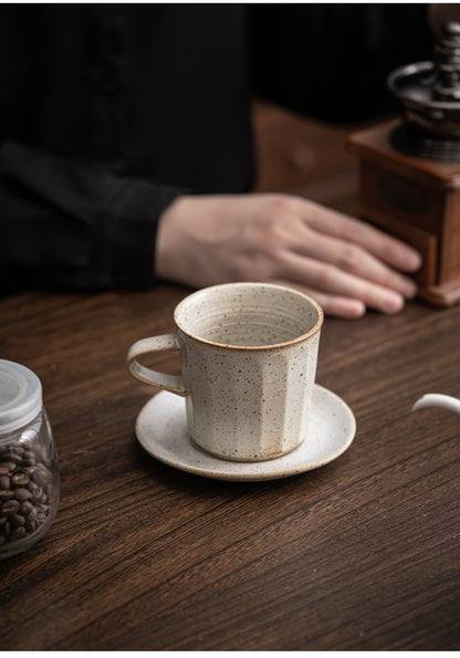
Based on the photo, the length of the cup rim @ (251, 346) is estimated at 8.3 cm.
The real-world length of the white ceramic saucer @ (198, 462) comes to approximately 12.5 cm.
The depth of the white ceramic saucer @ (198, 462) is 68.6 cm.
